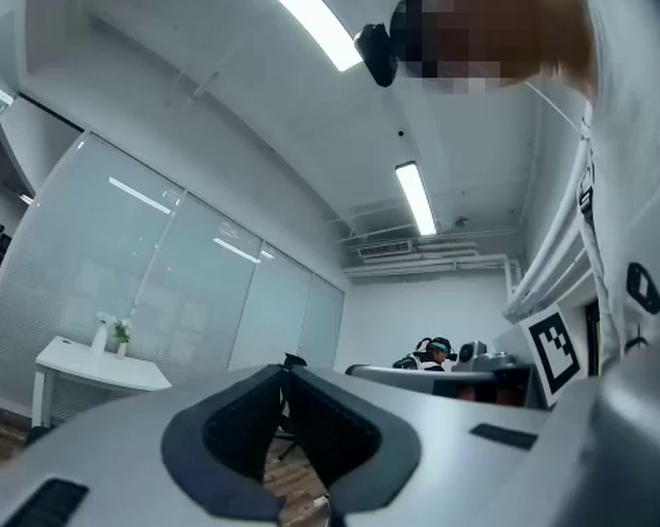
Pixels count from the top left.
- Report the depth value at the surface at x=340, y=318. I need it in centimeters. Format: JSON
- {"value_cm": 388}
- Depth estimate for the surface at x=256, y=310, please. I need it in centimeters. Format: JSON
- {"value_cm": 225}
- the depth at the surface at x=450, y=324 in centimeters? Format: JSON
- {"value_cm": 313}
